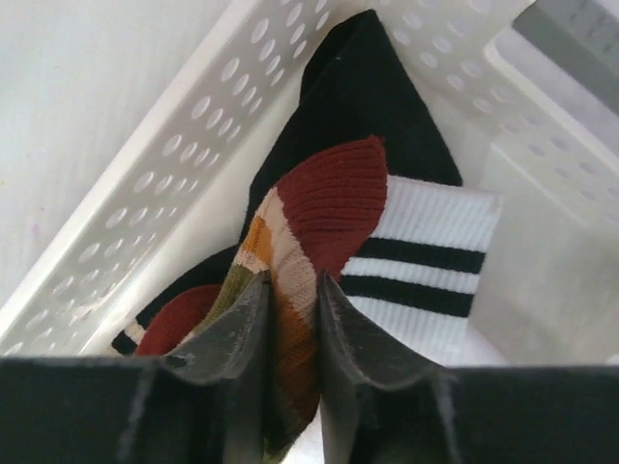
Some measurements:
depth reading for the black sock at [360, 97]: 0.171 metres
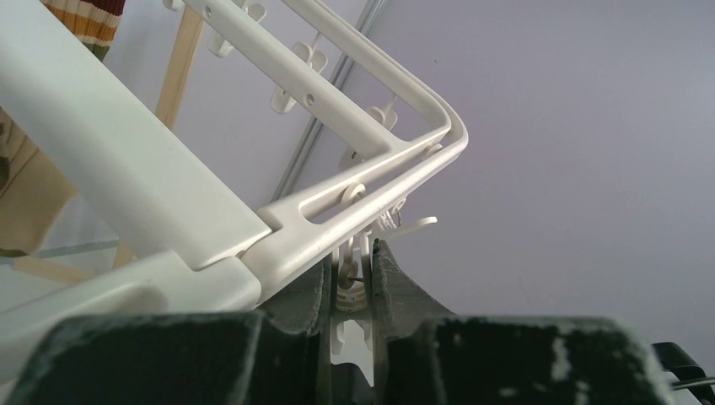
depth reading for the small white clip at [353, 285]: 0.112 metres
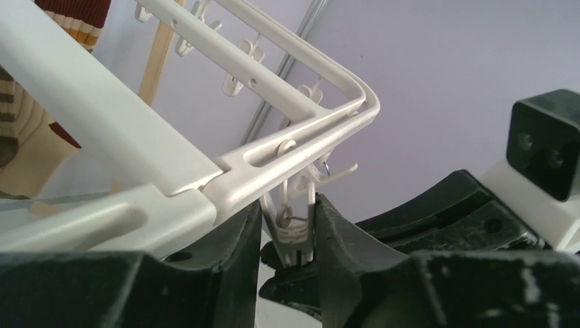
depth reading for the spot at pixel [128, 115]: 0.119 metres
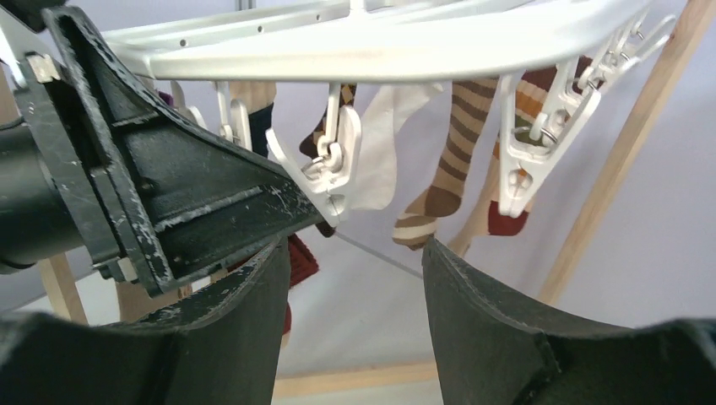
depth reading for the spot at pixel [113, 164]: 0.131 metres
